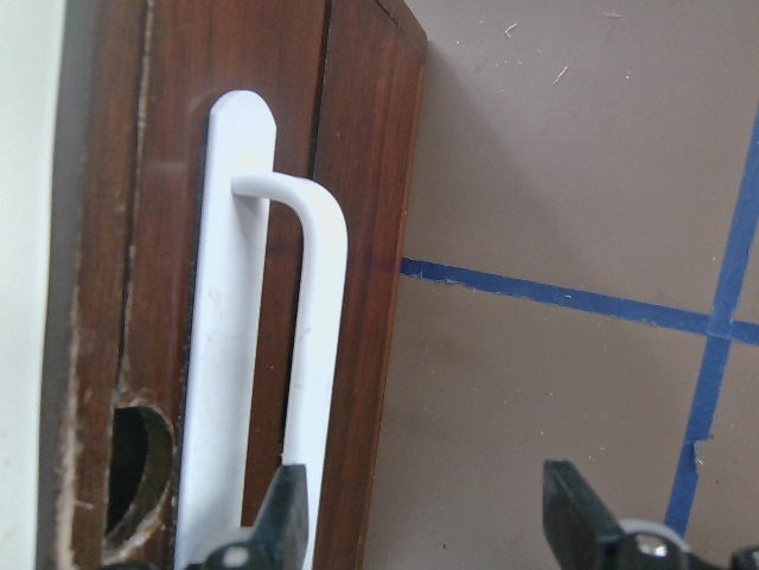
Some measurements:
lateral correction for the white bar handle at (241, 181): left
